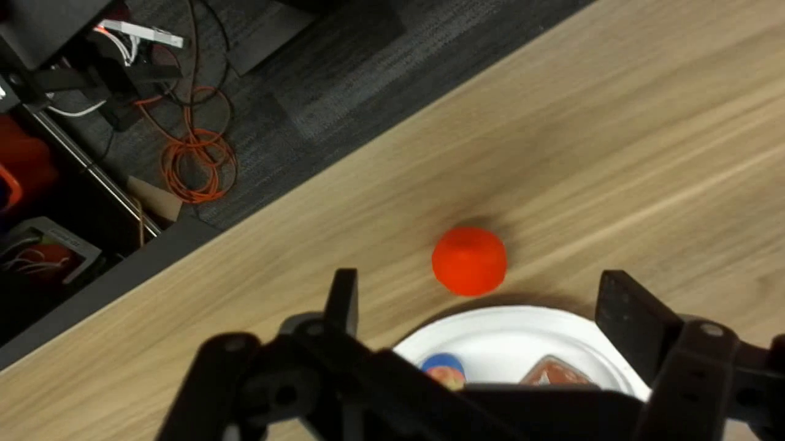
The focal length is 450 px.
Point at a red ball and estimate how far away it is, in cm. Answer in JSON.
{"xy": [470, 255], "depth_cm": 25.1}
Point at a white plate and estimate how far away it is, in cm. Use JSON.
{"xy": [500, 337], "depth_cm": 31.4}
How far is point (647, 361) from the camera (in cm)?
12.9
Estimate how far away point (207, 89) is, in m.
1.33
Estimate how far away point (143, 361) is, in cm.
34.4
